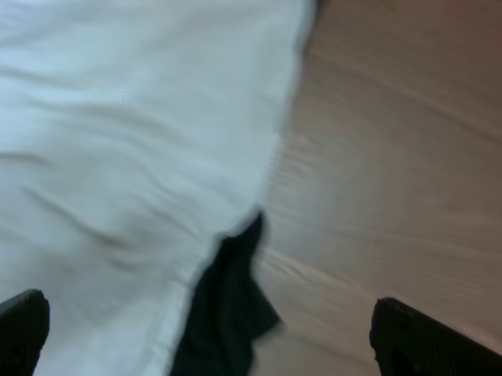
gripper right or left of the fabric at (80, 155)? right
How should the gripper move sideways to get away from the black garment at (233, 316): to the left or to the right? left
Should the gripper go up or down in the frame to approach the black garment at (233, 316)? down
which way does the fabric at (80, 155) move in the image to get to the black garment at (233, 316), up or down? down
